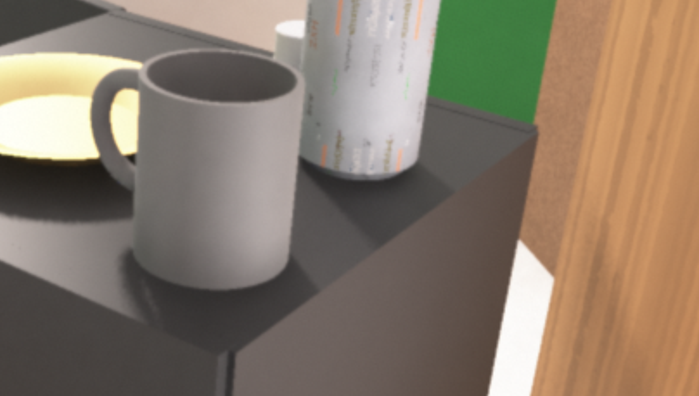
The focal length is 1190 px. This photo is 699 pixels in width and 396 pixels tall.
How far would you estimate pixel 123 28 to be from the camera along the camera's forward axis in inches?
30.54

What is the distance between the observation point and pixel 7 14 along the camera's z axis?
2.909 ft

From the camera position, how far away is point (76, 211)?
52.9 cm

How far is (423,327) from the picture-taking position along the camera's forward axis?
0.610m

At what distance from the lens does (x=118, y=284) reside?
0.475 m

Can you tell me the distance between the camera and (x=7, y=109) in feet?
2.029

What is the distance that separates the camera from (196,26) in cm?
126.9

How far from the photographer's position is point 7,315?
490 millimetres

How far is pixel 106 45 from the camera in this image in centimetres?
74.1
